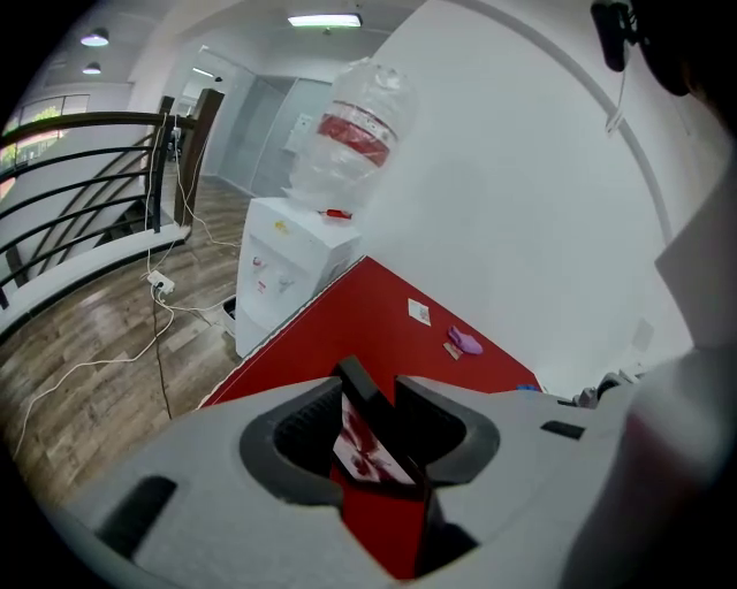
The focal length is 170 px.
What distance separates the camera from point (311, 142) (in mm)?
340

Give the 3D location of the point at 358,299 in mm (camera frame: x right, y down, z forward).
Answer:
(-27, 16, 456)

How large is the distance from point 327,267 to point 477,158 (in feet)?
2.241

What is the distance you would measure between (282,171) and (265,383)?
3630 mm

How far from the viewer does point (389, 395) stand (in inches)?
11.04

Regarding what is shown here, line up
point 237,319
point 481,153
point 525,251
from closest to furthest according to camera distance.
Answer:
1. point 481,153
2. point 525,251
3. point 237,319

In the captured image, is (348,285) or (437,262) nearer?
(348,285)

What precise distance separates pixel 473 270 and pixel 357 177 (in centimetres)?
57.2

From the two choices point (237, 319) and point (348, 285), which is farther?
point (237, 319)

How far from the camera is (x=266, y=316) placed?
585 mm

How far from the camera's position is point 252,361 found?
20.2 cm

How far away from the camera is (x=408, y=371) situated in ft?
1.139

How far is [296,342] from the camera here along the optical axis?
26.6 centimetres

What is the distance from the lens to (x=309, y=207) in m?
0.451

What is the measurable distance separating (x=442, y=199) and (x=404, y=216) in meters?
0.162

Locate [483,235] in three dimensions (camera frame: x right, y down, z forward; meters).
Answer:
(0.453, -0.233, 0.598)

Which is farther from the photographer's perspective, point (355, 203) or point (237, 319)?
point (237, 319)

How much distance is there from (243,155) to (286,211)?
4.133 metres

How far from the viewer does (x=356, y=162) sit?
375 millimetres

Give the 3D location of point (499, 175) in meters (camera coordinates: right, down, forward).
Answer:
(0.498, -0.454, 0.494)

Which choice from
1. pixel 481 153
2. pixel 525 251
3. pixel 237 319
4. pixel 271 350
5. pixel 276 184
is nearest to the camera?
pixel 271 350

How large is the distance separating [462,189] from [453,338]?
0.553 metres

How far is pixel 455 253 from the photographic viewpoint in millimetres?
653
